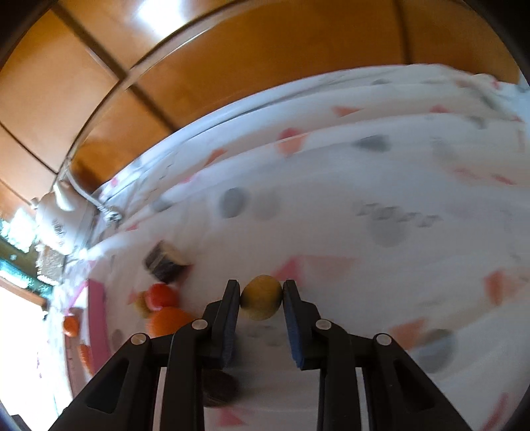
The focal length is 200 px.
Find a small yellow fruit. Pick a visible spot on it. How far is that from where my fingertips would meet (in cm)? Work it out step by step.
Where the fingertips would meet: pixel (262, 287), depth ≈ 12.9 cm
Small yellow fruit: pixel (260, 301), depth ≈ 11.0 cm
Ahead = object depth - fingertip depth = 11.0 - 12.9 = -1.9 cm
Right of the fingertips ≈ -0.1 cm
Down from the fingertips ≈ 0.3 cm
Distance = √(ahead² + right² + down²) = √((-1.9)² + (-0.1)² + 0.3²) = 1.9 cm
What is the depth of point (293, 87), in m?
0.21
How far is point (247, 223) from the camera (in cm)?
17.3
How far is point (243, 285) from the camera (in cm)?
15.1
